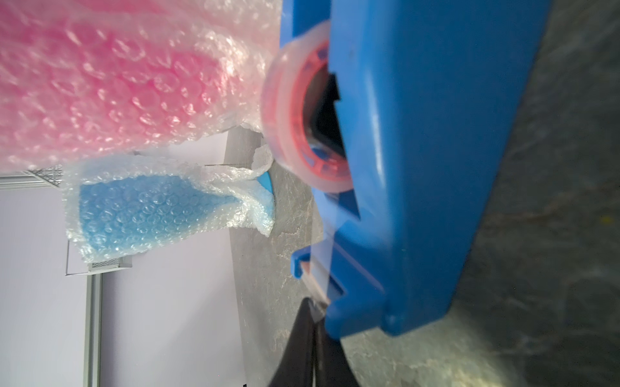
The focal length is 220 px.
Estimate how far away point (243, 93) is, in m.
0.117
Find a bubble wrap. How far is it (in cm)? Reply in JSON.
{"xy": [139, 202], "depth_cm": 19.4}
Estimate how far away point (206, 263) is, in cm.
76.2
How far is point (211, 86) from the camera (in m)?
0.106
